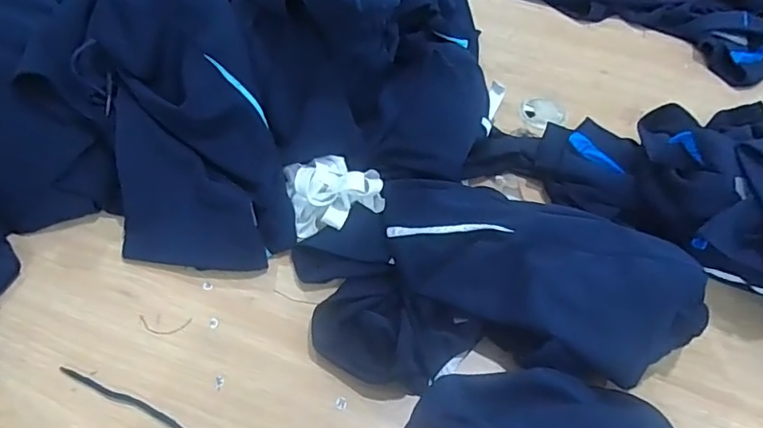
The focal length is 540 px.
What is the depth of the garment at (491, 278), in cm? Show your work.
Opposite edges: (352, 208), (697, 336)
Actual span: about 37.6 cm
Span in pixels = sqrt((697 - 352)^2 + (336 - 208)^2) = 368 px
Depth = focal length * actual span / span in pixels = 540 * 37.6 / 368 = 55.2 cm
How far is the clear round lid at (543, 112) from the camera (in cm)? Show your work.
Opposite edges: (521, 114), (565, 114)
Actual span: about 6.2 cm
Span in pixels = 565 - 521 = 44 px
Depth = focal length * actual span / span in pixels = 540 * 6.2 / 44 = 76.1 cm
